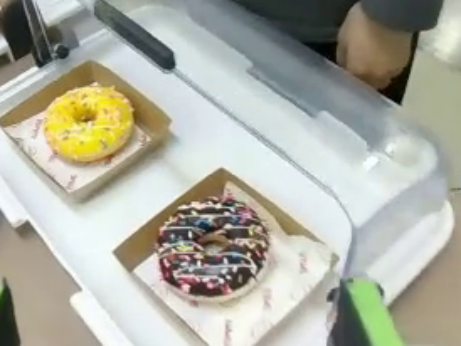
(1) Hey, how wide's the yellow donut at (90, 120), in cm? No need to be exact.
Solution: approximately 9 centimetres
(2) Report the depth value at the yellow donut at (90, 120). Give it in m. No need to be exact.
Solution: approximately 0.62 metres
